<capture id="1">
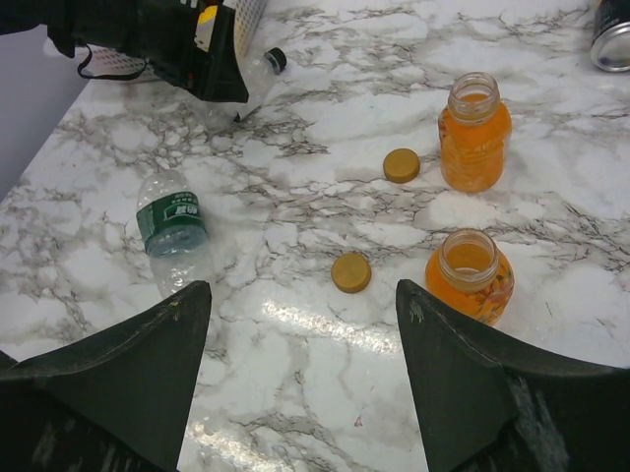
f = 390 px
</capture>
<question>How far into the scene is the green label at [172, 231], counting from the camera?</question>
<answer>43.0 cm from the camera.</answer>
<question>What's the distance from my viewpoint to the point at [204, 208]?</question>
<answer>I'd say 49.8 cm.</answer>
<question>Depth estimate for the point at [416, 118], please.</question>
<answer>Depth: 45.6 cm.</answer>
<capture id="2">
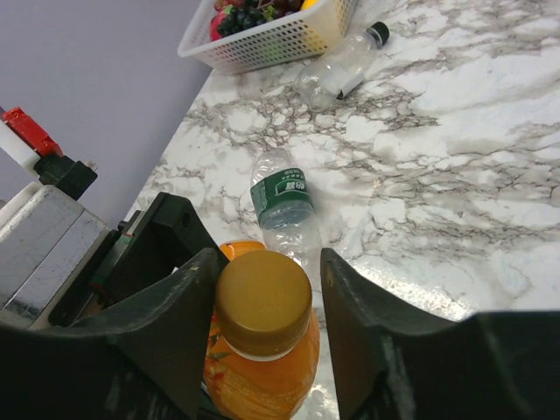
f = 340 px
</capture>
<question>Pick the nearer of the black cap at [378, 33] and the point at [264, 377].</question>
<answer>That's the point at [264, 377].</answer>
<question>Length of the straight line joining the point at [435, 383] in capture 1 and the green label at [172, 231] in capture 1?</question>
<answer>About 38.4 cm apart.</answer>
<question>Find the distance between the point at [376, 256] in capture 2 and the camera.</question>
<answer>37.4 cm from the camera.</answer>
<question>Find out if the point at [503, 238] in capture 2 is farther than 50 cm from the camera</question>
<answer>no</answer>
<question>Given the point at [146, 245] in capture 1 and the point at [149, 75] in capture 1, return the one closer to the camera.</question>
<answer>Pretty sure it's the point at [146, 245] in capture 1.</answer>
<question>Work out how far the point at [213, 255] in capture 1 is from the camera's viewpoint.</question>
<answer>46.2 cm or so.</answer>
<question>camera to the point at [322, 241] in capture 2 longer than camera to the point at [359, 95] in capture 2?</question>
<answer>no</answer>
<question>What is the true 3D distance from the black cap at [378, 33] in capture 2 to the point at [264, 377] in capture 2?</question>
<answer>It's about 48.3 cm.</answer>
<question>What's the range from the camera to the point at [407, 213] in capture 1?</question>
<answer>About 40.7 cm from the camera.</answer>
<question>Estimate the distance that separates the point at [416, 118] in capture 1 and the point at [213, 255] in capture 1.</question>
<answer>29.2 cm or so.</answer>
